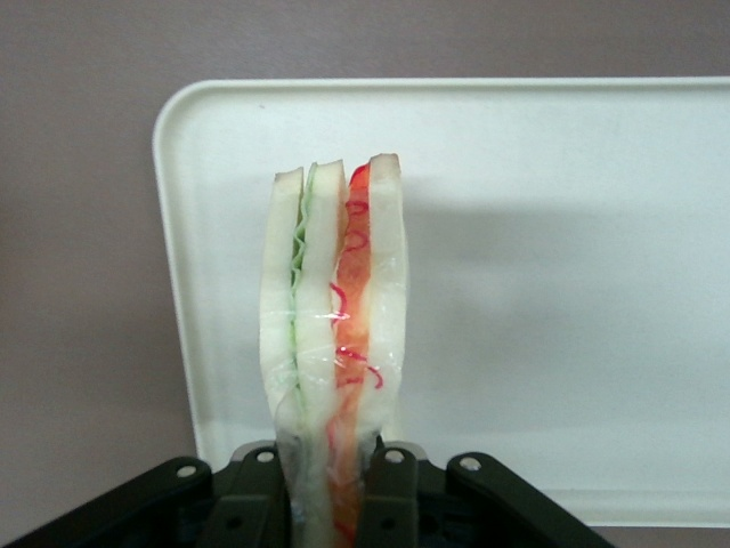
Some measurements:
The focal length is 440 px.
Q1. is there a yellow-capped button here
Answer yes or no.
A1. No.

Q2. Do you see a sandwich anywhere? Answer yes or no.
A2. Yes.

